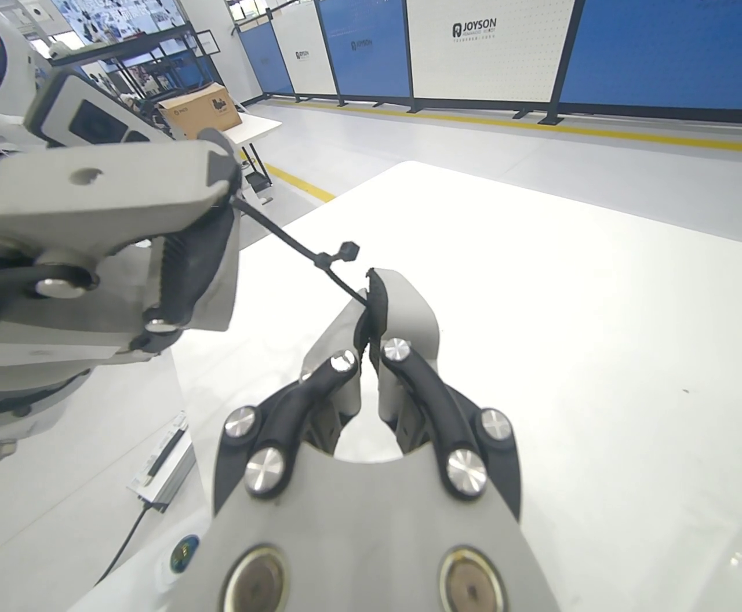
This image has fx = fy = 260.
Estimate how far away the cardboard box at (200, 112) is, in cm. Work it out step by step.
Physical size: about 32.1 cm
Edges: (169, 123), (232, 102)
Size in pixels = sqrt((232 - 169)^2 + (123 - 102)^2) = 66 px
Distance from the camera = focal length * physical size / size in pixels = 260 * 32.1 / 66 = 126.5 cm
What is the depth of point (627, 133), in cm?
163.9
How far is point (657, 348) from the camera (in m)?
0.238
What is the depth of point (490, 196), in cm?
43.7
